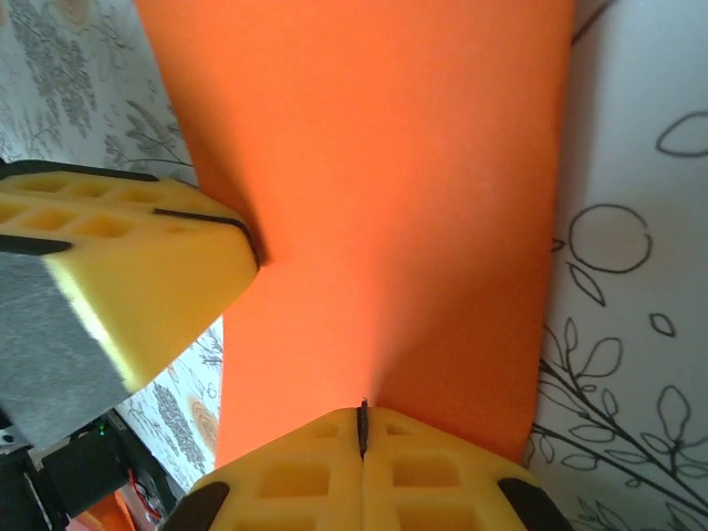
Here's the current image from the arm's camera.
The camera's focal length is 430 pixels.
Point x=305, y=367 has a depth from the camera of 11.1 cm.
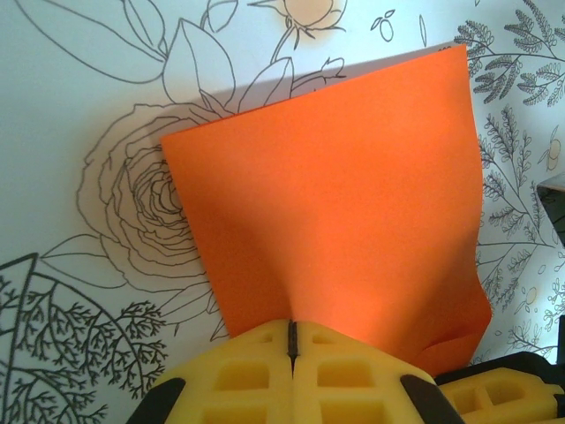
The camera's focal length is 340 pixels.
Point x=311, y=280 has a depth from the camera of 9.3 cm.
